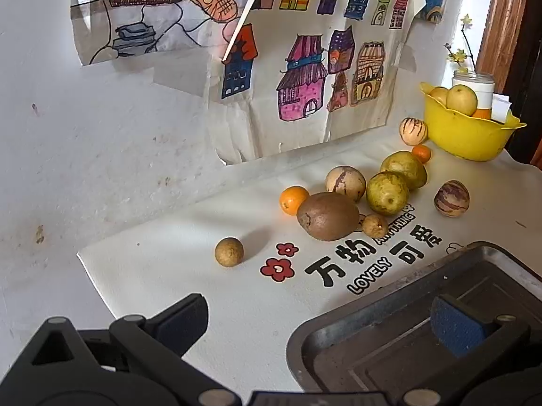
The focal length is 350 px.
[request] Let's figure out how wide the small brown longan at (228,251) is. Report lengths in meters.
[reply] 0.028 meters.
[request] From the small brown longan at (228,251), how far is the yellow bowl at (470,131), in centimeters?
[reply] 46.2 centimeters.
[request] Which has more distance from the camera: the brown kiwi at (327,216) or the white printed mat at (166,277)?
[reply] The brown kiwi.
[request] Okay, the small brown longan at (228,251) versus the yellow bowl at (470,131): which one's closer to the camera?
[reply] The small brown longan.
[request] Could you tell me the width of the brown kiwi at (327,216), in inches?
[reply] 2.5 inches.
